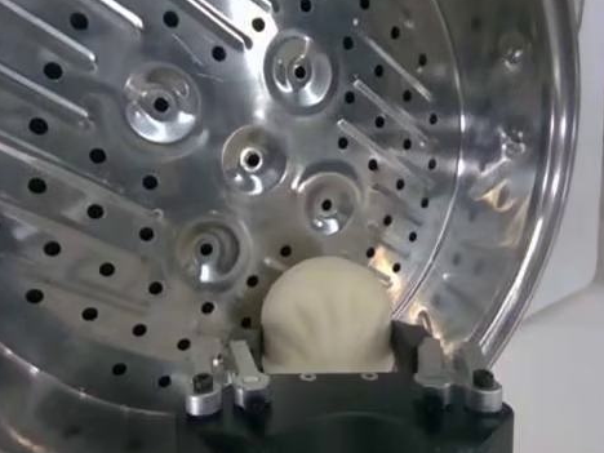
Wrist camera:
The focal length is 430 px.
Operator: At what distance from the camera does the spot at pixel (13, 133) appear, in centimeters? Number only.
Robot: 17.2
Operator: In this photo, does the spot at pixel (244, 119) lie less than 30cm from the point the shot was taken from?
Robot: yes
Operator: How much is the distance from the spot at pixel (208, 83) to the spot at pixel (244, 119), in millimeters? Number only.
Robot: 24
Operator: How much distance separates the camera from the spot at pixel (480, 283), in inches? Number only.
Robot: 10.0
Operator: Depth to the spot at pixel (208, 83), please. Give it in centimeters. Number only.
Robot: 20.2
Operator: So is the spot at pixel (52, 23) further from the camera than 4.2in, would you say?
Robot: yes
